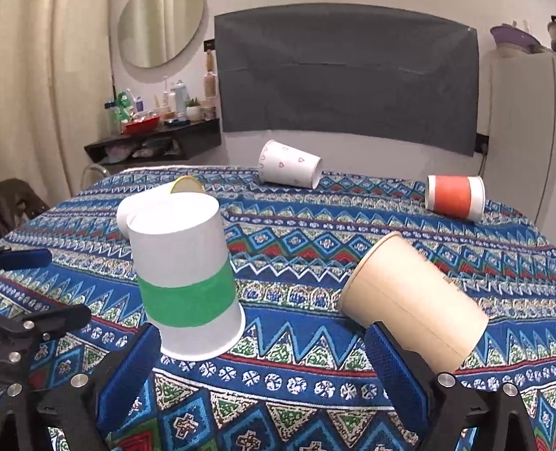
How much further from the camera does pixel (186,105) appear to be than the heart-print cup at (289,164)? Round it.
approx. 73 cm

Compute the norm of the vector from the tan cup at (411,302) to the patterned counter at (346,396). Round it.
approx. 7 cm

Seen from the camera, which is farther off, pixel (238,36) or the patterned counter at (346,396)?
pixel (238,36)

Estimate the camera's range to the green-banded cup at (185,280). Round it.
approx. 13 cm

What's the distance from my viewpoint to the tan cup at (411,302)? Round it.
approx. 13 cm

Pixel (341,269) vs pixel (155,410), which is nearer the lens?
pixel (155,410)

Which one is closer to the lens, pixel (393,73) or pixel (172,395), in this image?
pixel (172,395)

